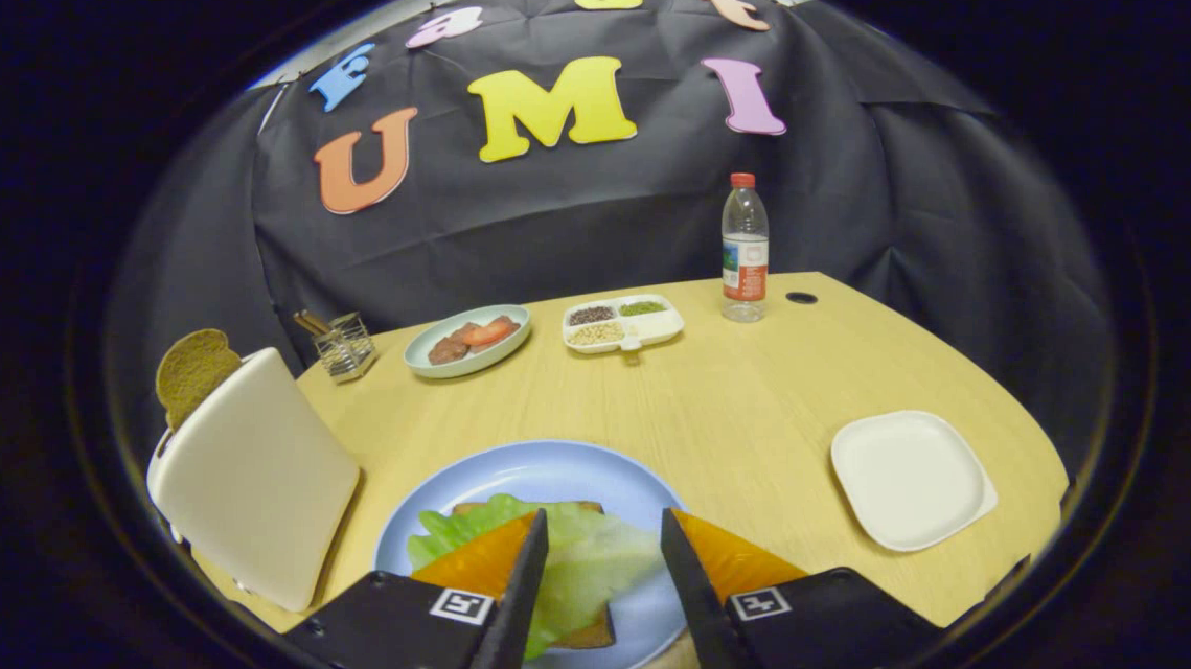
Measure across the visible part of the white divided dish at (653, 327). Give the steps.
Actual size ≈ 16.6 cm
Edge pixels: (563, 334), (679, 314)
Size in pixels = √((679 − 563)² + (334 − 314)²) = 118 px
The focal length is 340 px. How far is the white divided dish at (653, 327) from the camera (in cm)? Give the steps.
Distance from the camera = focal length × actual size / size in pixels = 340 × 16.6 / 118 = 47.8 cm
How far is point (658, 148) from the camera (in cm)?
57.5
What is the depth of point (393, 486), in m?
0.231
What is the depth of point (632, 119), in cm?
53.3
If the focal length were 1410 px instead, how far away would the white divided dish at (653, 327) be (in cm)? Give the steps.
Distance from the camera = focal length × actual size / size in pixels = 1410 × 16.6 / 118 = 198.4 cm
